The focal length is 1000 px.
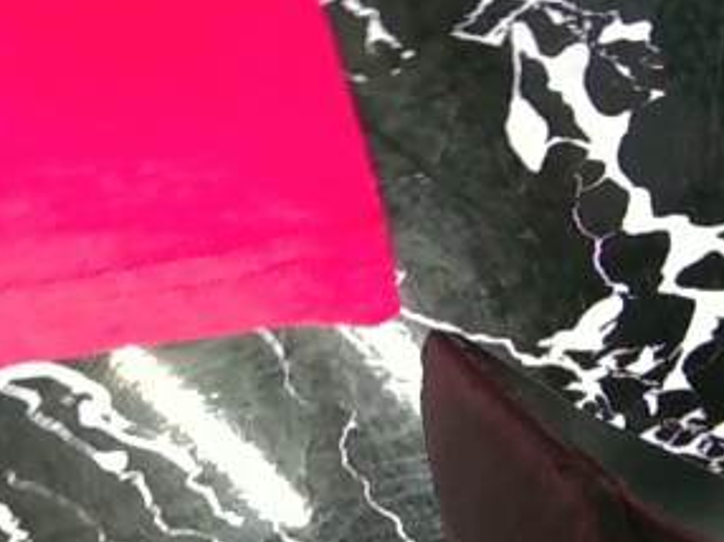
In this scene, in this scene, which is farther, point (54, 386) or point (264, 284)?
point (54, 386)

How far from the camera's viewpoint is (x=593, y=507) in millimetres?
90

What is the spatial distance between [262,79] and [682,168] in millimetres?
77

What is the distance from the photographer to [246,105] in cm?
16.2

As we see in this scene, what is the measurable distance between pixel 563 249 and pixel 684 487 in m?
0.10

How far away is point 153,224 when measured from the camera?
0.581ft

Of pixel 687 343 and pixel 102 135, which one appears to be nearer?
pixel 102 135

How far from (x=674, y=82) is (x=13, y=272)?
0.400 ft

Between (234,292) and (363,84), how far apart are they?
5.1 cm

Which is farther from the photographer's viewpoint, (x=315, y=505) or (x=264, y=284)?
(x=315, y=505)

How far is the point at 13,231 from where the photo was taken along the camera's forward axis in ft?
0.58

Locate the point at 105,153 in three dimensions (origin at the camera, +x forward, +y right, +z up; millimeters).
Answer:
(166, -44, 20)

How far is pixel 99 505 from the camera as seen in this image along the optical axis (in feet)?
0.81

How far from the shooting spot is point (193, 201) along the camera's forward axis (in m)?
0.17

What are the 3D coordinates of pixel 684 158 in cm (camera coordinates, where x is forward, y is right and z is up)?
(18.2, 5.5, 2.0)

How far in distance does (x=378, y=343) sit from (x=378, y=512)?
65 millimetres

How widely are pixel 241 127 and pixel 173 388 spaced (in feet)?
0.24

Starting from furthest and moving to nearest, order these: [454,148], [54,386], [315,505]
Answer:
[315,505]
[54,386]
[454,148]

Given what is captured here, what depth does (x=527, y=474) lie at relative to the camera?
107 mm

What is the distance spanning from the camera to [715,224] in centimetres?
19.4

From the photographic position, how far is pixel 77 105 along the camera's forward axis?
0.16m

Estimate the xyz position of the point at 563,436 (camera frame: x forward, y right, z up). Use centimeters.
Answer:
(10.7, 2.0, -1.7)

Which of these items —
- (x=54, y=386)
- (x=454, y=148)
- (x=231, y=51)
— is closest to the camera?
(x=231, y=51)
